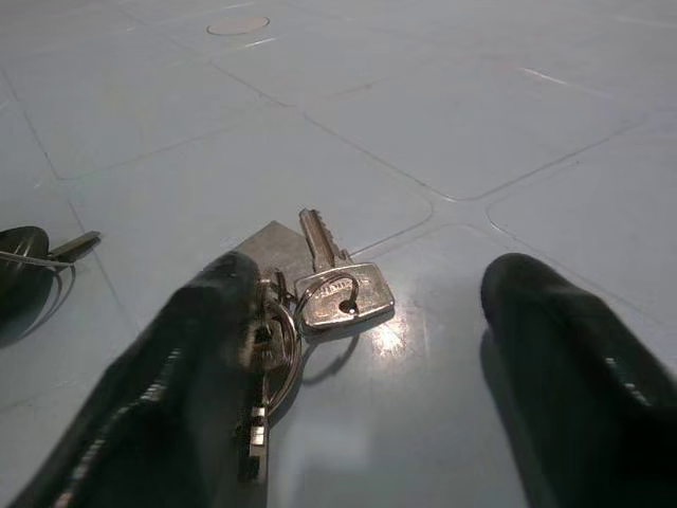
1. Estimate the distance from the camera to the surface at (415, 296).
Approx. 119 millimetres.
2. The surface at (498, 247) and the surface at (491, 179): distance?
Approx. 35 millimetres.
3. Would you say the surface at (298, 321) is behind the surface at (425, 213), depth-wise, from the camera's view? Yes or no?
No.
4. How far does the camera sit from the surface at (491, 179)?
Approx. 153 millimetres.
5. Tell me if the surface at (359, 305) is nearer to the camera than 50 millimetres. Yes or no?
No.
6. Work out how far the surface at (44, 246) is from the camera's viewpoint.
Approx. 134 millimetres.
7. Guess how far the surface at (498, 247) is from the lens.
Approx. 128 millimetres.
